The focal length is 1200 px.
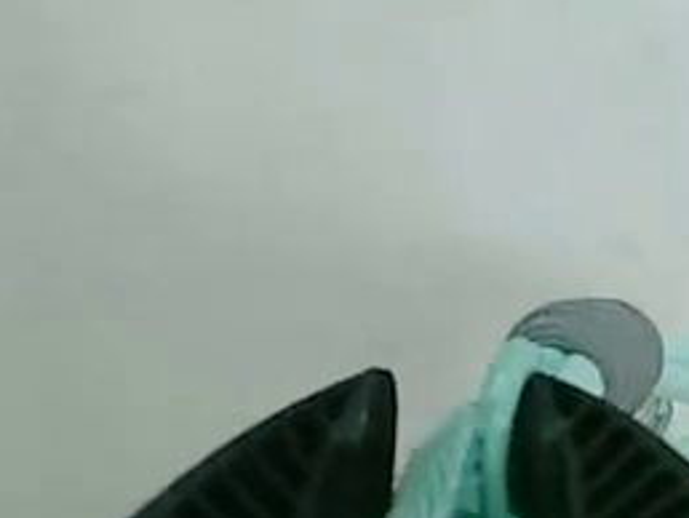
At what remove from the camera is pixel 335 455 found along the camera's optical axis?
0.117m

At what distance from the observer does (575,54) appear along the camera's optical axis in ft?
0.971

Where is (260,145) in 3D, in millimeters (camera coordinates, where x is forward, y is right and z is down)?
(321, -22, -30)

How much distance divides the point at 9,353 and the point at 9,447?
2.5 centimetres

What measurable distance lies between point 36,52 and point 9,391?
0.304ft

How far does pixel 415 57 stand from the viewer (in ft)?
1.014

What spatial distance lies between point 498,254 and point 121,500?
11.8 centimetres

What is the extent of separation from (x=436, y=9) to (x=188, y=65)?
0.227 feet

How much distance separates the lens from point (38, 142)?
0.341m

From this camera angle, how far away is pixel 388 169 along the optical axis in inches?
12.18

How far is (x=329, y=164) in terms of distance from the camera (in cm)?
31.4

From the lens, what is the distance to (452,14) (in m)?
0.307

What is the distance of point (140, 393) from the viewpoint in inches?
12.85

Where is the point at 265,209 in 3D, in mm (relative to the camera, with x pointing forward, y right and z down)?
(319, -20, -13)

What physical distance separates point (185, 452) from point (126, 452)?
0.66 inches

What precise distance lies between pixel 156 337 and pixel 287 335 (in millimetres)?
36

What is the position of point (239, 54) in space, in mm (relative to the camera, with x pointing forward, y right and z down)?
(324, -28, -54)

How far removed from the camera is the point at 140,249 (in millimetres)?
329
